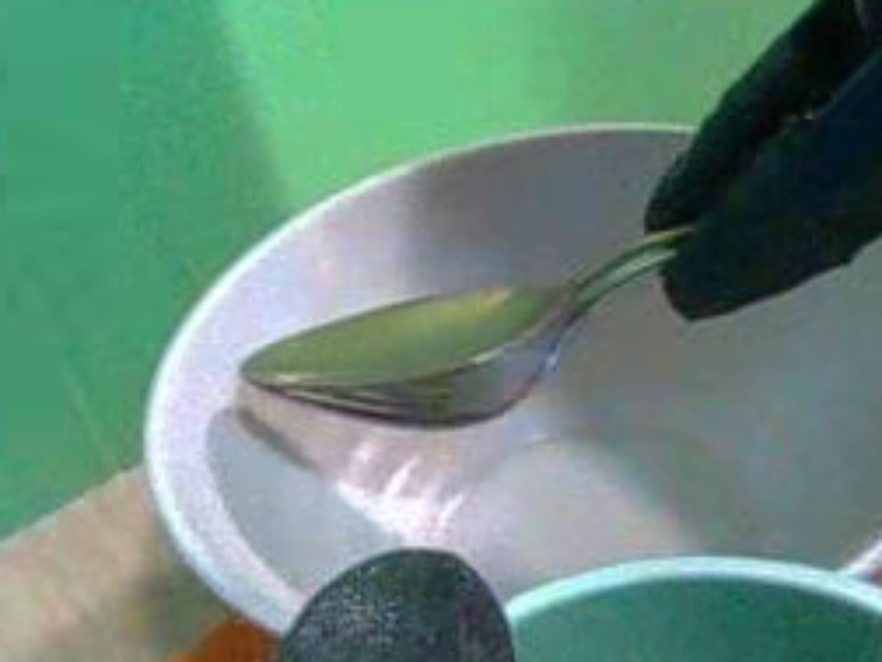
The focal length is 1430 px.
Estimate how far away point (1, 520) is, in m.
0.38
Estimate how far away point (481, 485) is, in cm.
33.1
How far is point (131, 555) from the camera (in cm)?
36.6
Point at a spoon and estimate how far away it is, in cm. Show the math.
Pixel: (432, 362)
Edges: (460, 293), (492, 415)
Size in the image = sqrt((492 - 460)**2 + (415 - 293)**2) = 126 px
Real size ~ 2.7 cm
Depth = focal length * real size / size in the image = 1430 * 2.7 / 126 = 30.6 cm
